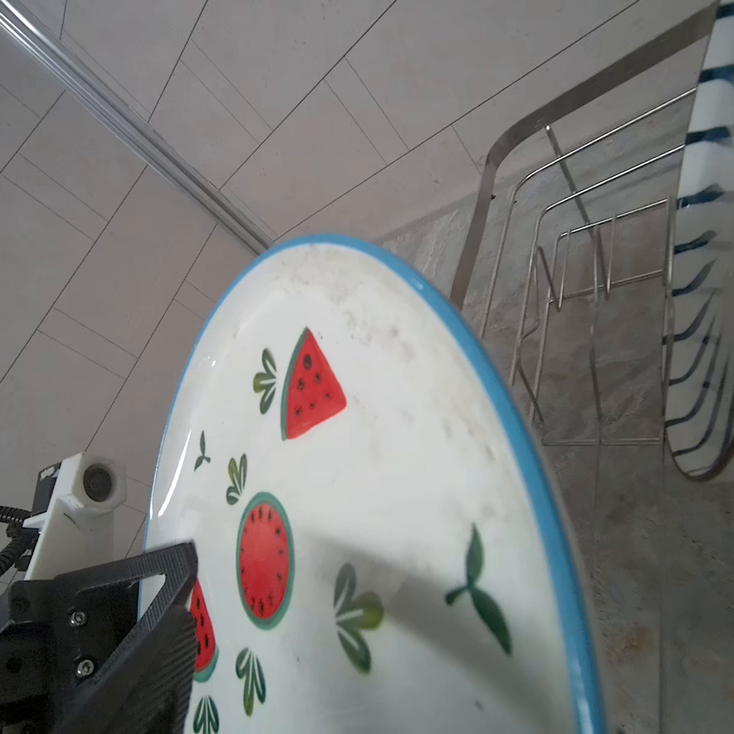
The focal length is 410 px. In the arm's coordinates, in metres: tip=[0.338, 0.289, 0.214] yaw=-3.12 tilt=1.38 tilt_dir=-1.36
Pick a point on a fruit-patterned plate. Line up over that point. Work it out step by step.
Fruit-patterned plate: pixel (388, 602)
Spot straight below the gripper: (360, 646)
Error right in the image: about 0.013 m
Error up in the image: about 0.005 m
Image right, in the arm's axes = (cos(yaw), sin(yaw)) = (cos(-3.12), sin(-3.12)) = (-1.000, -0.022)
Image up, in the arm's axes = (-sin(yaw), cos(yaw)) = (0.022, -1.000)
Move = error right * image right + error up * image up = 0.013 * (-1.000, -0.022) + 0.005 * (0.022, -1.000) = (-0.013, -0.005) m
Goal = tip + move = (0.338, 0.289) + (-0.013, -0.005) = (0.325, 0.284) m
Distance to move = sqrt((-0.013)^2 + (-0.005)^2) = 0.014 m
Lined up before the move (within 0.02 m)? 0.014 < 0.02, so yes
